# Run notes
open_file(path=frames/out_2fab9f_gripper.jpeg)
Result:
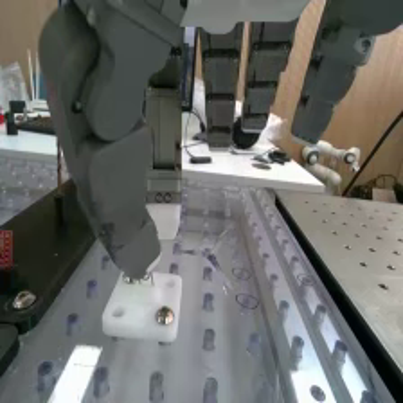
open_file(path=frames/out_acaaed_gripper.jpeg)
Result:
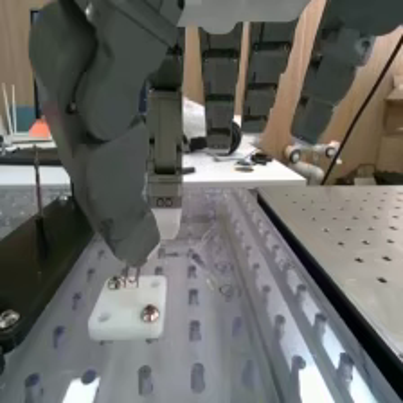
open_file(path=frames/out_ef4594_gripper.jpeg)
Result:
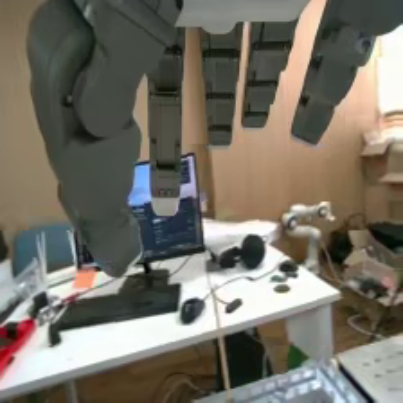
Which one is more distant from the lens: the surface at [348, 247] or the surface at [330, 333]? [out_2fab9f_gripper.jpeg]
the surface at [348, 247]
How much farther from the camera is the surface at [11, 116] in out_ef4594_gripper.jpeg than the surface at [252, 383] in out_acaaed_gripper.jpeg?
95.4 inches
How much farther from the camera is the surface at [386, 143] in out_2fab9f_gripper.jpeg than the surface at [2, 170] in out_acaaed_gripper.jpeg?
73.4 inches
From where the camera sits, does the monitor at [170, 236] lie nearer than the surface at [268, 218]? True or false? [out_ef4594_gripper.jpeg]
true
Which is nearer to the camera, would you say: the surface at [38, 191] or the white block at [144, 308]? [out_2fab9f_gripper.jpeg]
the white block at [144, 308]
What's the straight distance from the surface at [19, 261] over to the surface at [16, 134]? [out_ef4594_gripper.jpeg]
about 39.6 inches
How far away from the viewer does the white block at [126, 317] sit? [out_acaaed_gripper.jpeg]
about 5.2 inches
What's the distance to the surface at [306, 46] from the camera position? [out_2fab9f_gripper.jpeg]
about 92.4 inches
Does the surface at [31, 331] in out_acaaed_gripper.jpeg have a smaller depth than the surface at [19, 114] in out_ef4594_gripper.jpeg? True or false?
true
